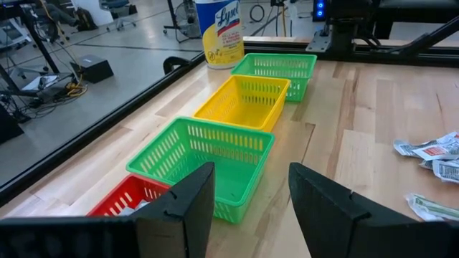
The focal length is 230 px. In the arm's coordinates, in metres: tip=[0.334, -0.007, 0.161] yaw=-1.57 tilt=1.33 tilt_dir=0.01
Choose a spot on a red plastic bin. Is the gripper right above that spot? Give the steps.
Red plastic bin: at (138, 188)
Going straight down, the gripper lands: below the picture
Gap right in the picture ~ -0.121 m
Gap up in the picture ~ 0.102 m
Picture right, in the arm's axes = (cos(yaw), sin(yaw)) = (cos(-1.57), sin(-1.57)) = (0.001, -1.000)
Picture up, in the arm's axes = (-sin(yaw), cos(yaw)) = (1.000, 0.001)
Move = gap right * picture right + gap up * picture up = -0.121 * (0.001, -1.000) + 0.102 * (1.000, 0.001) = (0.102, 0.121) m
Goal = tip + move = (0.334, -0.007) + (0.102, 0.121) = (0.436, 0.114) m
Distance to move = sqrt(0.102**2 + 0.121**2) = 0.158 m
Lined up (within 0.02 m)? 0.158 >= 0.02, so no
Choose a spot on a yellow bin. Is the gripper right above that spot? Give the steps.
Yellow bin: at (244, 104)
Going straight down, the gripper lands: below the picture
Gap right in the picture ~ 0.010 m
Gap up in the picture ~ 0.325 m
Picture right, in the arm's axes = (cos(yaw), sin(yaw)) = (cos(-1.57), sin(-1.57)) = (0.001, -1.000)
Picture up, in the arm's axes = (-sin(yaw), cos(yaw)) = (1.000, 0.001)
Move = gap right * picture right + gap up * picture up = 0.010 * (0.001, -1.000) + 0.325 * (1.000, 0.001) = (0.325, -0.010) m
Goal = tip + move = (0.334, -0.007) + (0.325, -0.010) = (0.659, -0.017) m
Distance to move = sqrt(0.325**2 + (-0.010)**2) = 0.325 m
Lined up (within 0.02 m)? 0.325 >= 0.02, so no
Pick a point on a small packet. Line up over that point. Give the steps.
Small packet: at (445, 168)
Going straight down, the gripper lands: below the picture
Gap right in the picture ~ 0.237 m
Gap up in the picture ~ 0.120 m
Picture right, in the arm's axes = (cos(yaw), sin(yaw)) = (cos(-1.57), sin(-1.57)) = (0.001, -1.000)
Picture up, in the arm's axes = (-sin(yaw), cos(yaw)) = (1.000, 0.001)
Move = gap right * picture right + gap up * picture up = 0.237 * (0.001, -1.000) + 0.120 * (1.000, 0.001) = (0.120, -0.237) m
Goal = tip + move = (0.334, -0.007) + (0.120, -0.237) = (0.454, -0.244) m
Distance to move = sqrt(0.120**2 + (-0.237)**2) = 0.266 m
Lined up already (within 0.02 m)? 0.266 >= 0.02, so no
